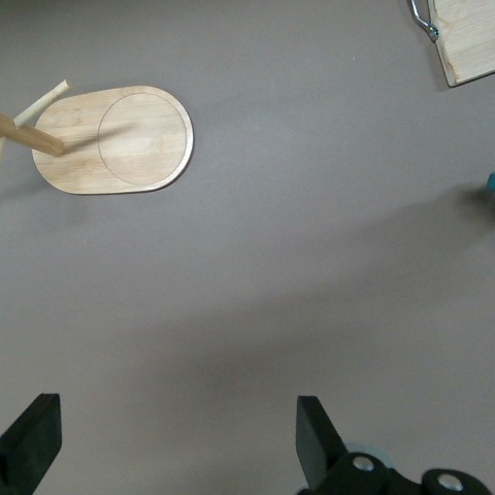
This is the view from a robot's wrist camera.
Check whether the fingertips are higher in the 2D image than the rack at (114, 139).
no
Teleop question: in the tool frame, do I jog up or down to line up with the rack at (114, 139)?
up
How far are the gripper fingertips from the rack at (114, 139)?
roughly 43.1 cm
